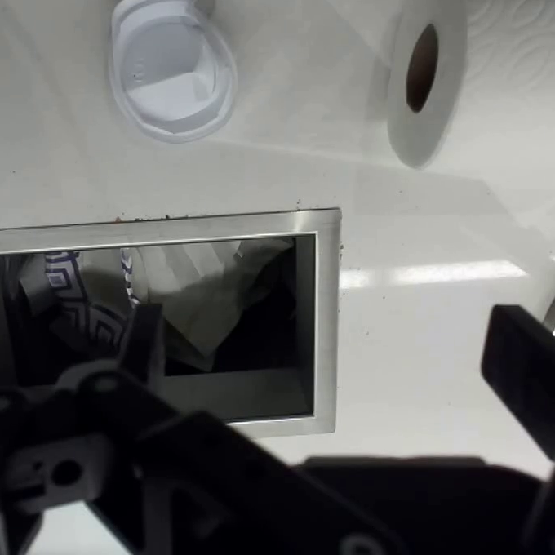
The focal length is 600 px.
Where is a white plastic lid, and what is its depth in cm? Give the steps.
Pixel: (175, 78)
Opposite edges: (110, 78), (230, 52)
Span in the image = sqrt((230 - 110)^2 + (78 - 52)^2) = 123 px
Actual span ≈ 7.5 cm
Distance from the camera = focal length * actual span / span in the image = 600 * 7.5 / 123 = 36.6 cm
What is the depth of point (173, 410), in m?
0.10
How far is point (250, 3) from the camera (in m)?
0.37
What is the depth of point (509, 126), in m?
0.30
